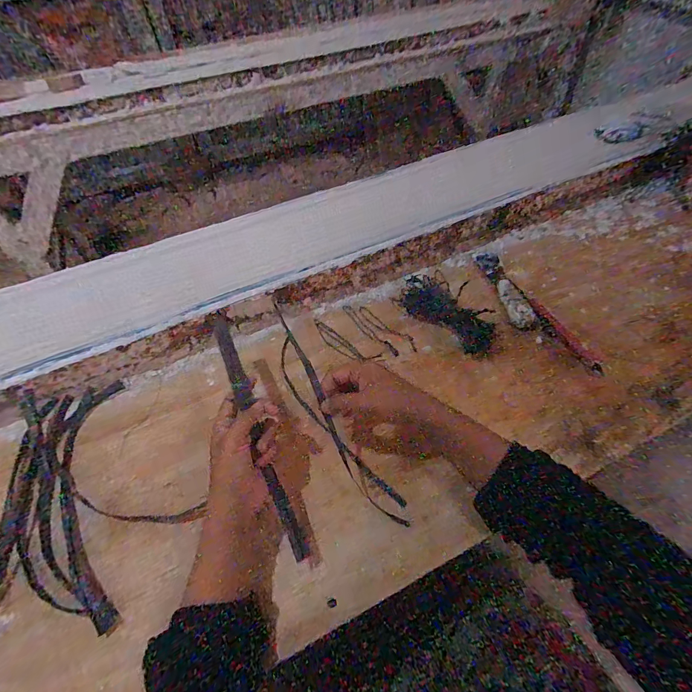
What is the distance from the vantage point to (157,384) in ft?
1.62

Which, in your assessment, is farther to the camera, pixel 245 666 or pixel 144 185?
pixel 144 185

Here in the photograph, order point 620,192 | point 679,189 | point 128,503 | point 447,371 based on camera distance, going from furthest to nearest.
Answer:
point 620,192 > point 679,189 > point 447,371 > point 128,503

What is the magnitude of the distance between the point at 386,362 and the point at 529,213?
0.41 m

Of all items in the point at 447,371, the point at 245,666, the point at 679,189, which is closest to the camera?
the point at 245,666

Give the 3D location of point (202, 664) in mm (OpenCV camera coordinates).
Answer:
(-117, 260, 298)

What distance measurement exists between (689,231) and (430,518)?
2.163 feet

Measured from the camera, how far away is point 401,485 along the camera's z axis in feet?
1.33

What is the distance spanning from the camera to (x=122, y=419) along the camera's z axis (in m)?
0.47

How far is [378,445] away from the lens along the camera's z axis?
42.8 centimetres

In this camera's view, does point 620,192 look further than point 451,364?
Yes

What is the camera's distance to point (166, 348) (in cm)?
51.9

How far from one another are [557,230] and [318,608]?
26.50 inches

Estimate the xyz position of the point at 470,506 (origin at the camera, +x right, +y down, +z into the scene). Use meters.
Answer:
(0.130, 0.167, 0.381)

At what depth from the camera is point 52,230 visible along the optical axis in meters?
1.18

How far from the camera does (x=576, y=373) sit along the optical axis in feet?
1.50

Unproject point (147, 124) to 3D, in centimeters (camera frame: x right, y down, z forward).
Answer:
(-61.3, -68.2, 112.4)

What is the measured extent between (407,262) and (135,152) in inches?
41.75

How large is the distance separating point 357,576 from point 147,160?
1353mm

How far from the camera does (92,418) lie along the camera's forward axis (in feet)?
1.51

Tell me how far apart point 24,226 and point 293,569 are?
136.6cm

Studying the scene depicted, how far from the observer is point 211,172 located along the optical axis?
1306mm

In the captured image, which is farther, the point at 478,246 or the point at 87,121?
the point at 87,121
